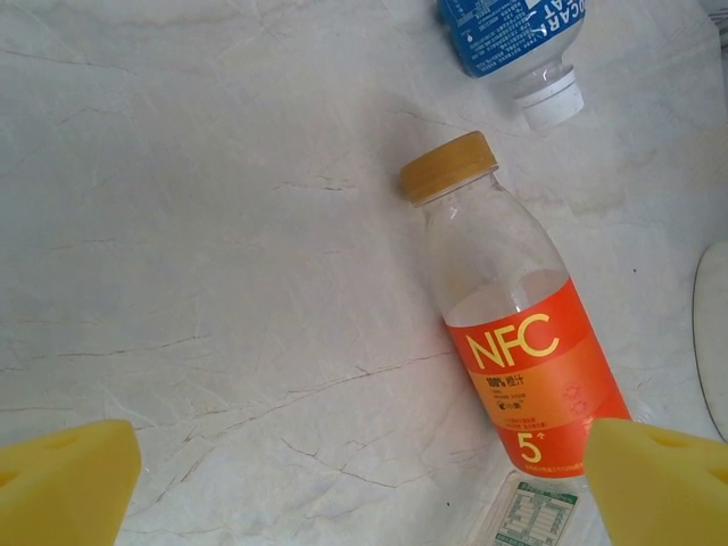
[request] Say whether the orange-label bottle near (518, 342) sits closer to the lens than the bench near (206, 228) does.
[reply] no
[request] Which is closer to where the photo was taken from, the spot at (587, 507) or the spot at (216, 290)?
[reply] the spot at (216, 290)
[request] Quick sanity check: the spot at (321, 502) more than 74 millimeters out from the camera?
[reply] yes
